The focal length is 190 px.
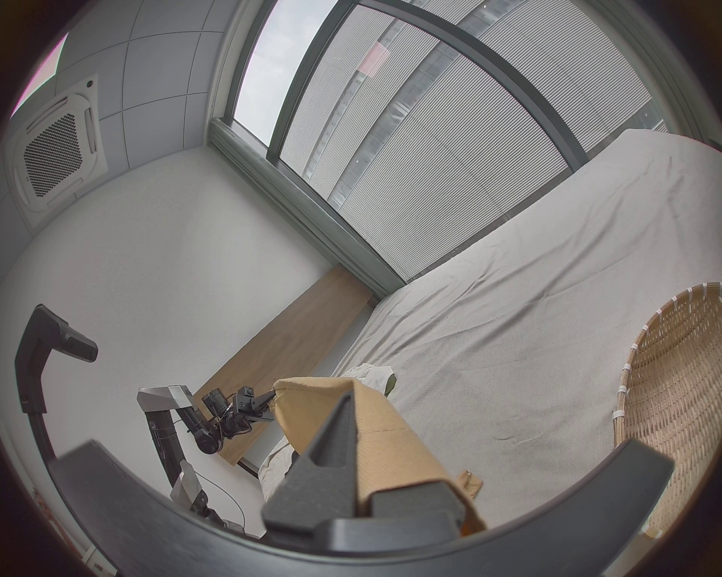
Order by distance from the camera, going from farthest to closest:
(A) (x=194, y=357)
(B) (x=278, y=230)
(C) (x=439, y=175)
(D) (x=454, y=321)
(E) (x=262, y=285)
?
1. (B) (x=278, y=230)
2. (E) (x=262, y=285)
3. (C) (x=439, y=175)
4. (A) (x=194, y=357)
5. (D) (x=454, y=321)

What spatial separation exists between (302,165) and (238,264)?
0.935 meters

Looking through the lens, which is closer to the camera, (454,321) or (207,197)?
(454,321)

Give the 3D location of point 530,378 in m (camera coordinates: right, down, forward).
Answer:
(0.297, 0.155, 0.254)

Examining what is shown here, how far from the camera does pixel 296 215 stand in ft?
4.787

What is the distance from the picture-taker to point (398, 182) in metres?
1.128

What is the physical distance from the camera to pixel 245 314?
42.64 inches

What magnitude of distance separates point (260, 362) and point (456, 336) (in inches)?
38.91

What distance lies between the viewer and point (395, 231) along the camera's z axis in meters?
1.338

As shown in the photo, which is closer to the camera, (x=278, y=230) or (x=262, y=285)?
(x=262, y=285)

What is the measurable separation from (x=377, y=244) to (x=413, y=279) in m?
0.385

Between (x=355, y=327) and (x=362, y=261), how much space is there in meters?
0.498

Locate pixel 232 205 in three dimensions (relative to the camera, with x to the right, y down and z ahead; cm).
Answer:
(-103.6, -68.2, 132.3)

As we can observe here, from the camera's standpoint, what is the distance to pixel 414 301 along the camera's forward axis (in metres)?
1.010

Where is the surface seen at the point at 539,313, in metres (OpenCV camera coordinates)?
(0.393, 0.053, 0.331)

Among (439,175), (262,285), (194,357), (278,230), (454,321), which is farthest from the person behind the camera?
(278,230)

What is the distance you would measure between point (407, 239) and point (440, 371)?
1.026 meters

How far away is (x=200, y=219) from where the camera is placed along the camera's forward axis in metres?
1.135

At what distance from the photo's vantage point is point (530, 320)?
34.3 cm

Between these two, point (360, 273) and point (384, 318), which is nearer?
point (384, 318)

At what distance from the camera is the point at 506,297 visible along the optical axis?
462 millimetres

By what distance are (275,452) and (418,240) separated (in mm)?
1466

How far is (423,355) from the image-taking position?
586 millimetres
